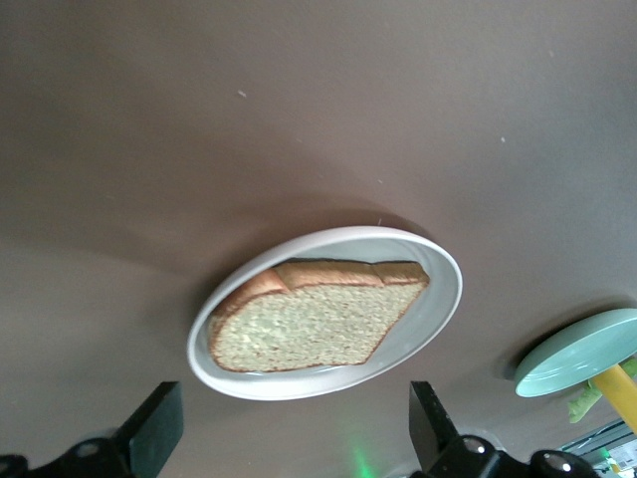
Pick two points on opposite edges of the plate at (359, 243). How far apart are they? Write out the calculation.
Physical size ≈ 19.0 cm
Edge pixels: (188, 357), (457, 267)
Size in the image = √((457 − 188)² + (357 − 267)²) = 284 px
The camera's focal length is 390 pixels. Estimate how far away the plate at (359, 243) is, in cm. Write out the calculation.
Distance = focal length × physical size / size in the image = 390 × 19.0 / 284 = 26.1 cm
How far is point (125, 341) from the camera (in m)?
0.264
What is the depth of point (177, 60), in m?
0.150
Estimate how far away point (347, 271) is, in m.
0.251
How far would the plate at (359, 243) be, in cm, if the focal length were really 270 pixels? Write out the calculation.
Distance = focal length × physical size / size in the image = 270 × 19.0 / 284 = 18.1 cm
